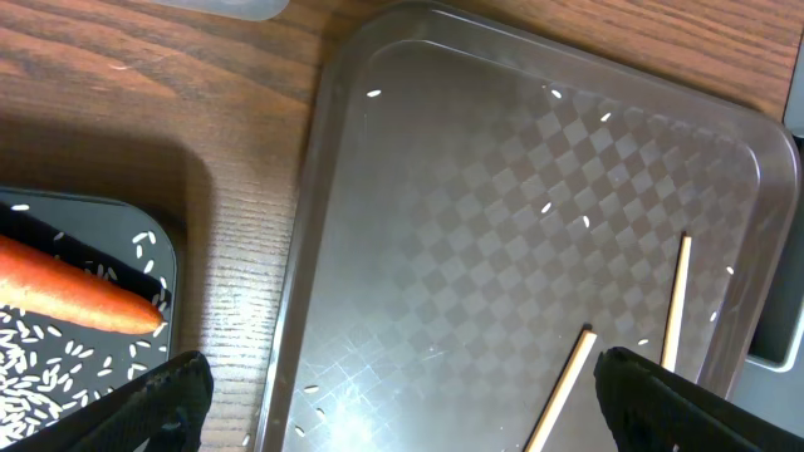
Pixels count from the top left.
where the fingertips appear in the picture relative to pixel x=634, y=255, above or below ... below
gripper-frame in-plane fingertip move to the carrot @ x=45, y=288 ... 148 mm to the left; 24 mm down
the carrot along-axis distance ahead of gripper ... 68 mm
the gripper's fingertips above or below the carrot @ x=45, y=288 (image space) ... below
